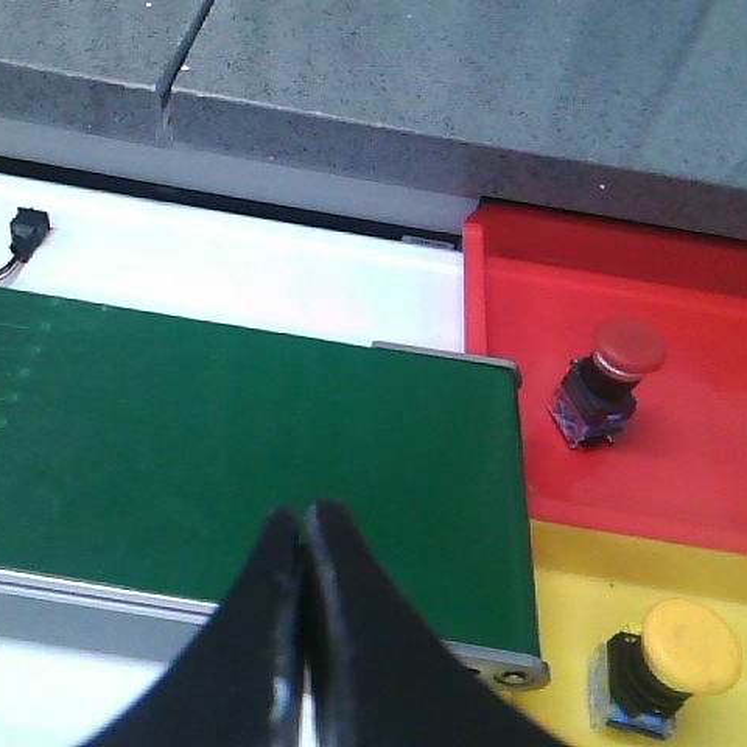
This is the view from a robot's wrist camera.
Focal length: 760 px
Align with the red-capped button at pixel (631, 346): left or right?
right
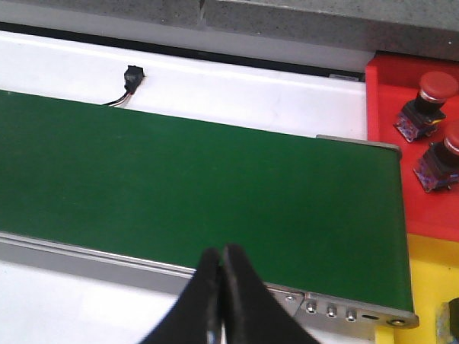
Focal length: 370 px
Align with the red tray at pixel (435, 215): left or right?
right
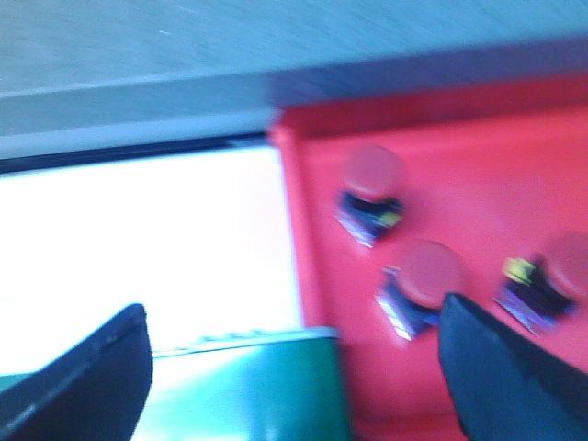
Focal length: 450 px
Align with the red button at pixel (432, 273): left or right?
right
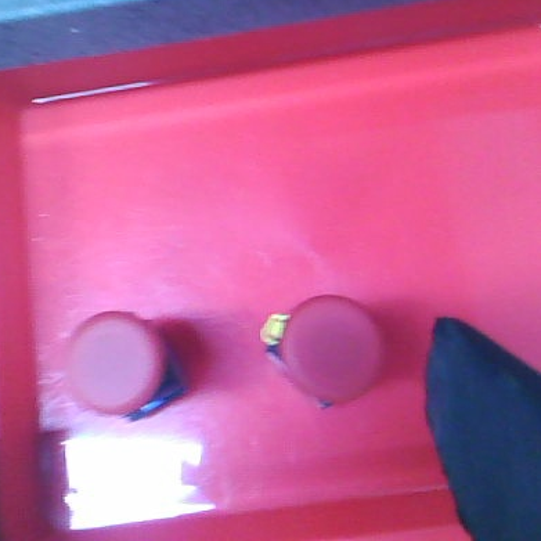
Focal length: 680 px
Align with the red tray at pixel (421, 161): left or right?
right
